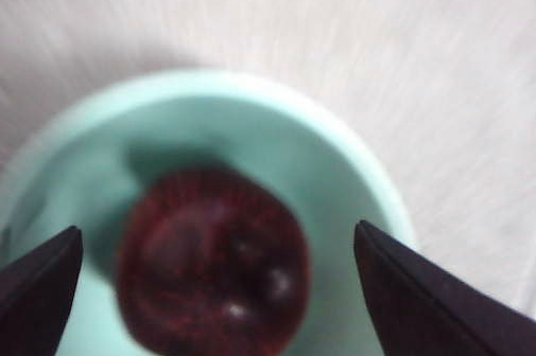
Are my finger tips less than 4 centimeters off from the dark maroon plum near [213, 279]? (Y/N)
Answer: Y
